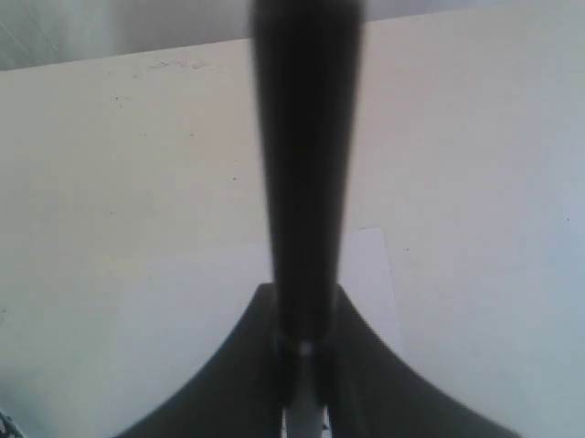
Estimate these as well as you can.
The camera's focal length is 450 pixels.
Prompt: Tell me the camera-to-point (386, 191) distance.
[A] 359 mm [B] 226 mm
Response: [A] 359 mm

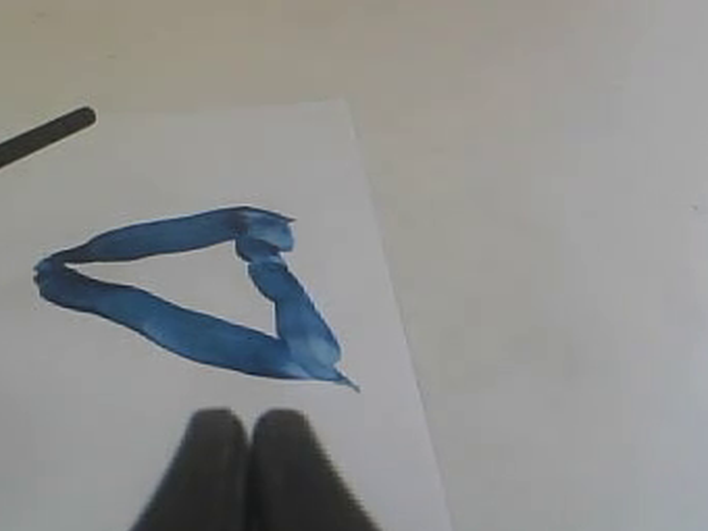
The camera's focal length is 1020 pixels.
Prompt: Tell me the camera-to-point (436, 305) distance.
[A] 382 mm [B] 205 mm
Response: [A] 382 mm

